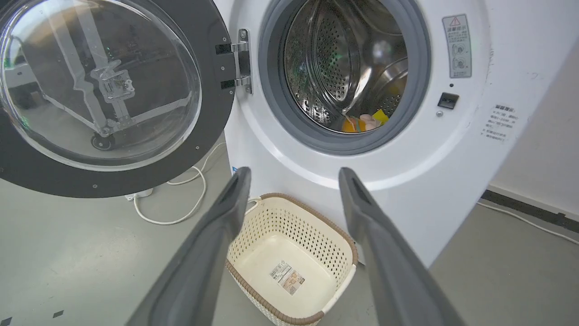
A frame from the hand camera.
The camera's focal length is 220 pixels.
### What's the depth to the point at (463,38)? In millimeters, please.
281 millimeters

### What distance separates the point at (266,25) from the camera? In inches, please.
17.3 inches

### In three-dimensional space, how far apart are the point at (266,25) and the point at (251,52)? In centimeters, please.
7.3 centimeters

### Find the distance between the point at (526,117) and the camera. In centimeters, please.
26.4 centimeters

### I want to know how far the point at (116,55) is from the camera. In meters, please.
0.327 meters

